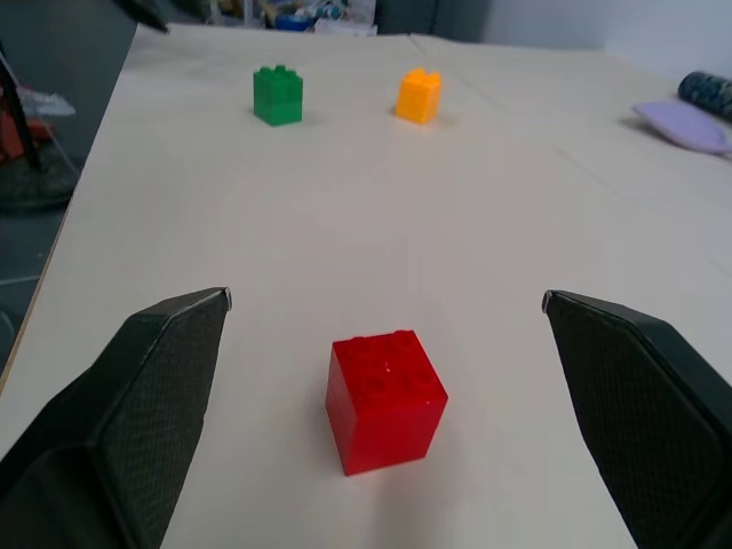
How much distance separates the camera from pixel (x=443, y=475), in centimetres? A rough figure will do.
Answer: ~16 centimetres
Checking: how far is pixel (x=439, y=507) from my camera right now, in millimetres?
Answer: ~147 millimetres
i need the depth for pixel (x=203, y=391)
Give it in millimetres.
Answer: ~86 millimetres
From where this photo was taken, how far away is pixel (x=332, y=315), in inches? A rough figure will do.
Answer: ~8 inches
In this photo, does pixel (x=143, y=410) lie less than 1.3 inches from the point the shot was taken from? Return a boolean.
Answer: false
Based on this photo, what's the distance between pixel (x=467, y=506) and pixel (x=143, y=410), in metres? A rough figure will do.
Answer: ~0.12 metres
